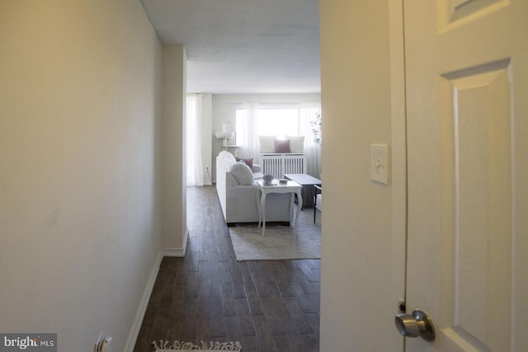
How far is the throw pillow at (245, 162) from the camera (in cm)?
757.8
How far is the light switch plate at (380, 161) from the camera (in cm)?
92.9
